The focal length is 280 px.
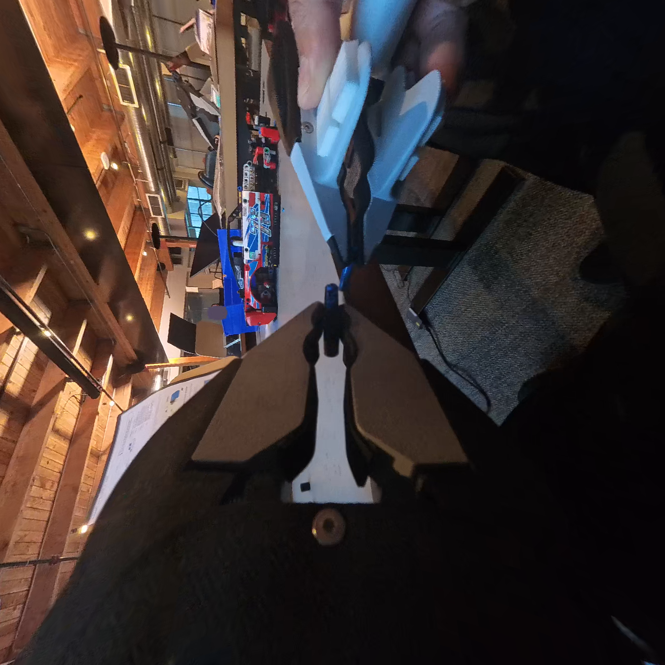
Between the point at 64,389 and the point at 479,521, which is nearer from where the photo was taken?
the point at 479,521

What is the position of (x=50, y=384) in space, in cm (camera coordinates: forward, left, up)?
(412.0, 416.1, -77.5)

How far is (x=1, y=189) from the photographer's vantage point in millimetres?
3375

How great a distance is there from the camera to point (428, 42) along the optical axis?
0.12 meters

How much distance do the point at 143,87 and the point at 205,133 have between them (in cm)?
603.6

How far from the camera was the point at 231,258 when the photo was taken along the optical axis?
41.0 centimetres

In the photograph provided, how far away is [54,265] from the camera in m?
4.32

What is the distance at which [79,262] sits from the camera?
4389 mm

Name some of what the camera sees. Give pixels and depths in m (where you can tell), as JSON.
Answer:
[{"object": "blue box", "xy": [230, 280]}, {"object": "instruction booklet", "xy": [144, 424], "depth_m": 0.745}, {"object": "pale table", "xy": [306, 233], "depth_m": 0.247}]

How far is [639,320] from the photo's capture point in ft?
0.48

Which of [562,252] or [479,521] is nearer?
[479,521]

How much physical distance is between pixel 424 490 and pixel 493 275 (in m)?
0.93

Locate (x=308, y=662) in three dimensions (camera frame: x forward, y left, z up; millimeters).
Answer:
(37, 3, -43)

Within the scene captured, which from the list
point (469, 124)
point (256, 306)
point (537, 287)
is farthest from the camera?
point (537, 287)

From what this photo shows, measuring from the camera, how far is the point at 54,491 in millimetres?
4276

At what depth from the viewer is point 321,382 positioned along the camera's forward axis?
0.692 ft

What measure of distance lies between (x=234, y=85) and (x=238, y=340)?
1.94 meters

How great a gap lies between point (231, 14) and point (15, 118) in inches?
170.07
